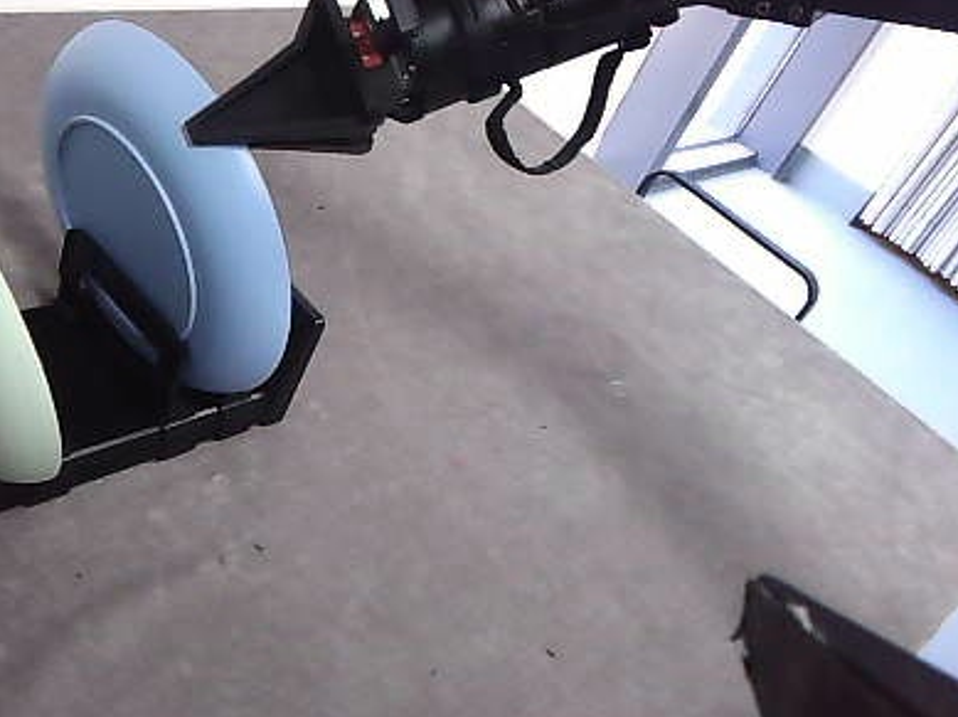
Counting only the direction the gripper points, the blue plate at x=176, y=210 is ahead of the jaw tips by 15.2 inches.
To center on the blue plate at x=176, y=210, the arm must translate left.
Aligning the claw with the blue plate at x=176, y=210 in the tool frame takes 2.7 inches to the left and 1.8 inches down.
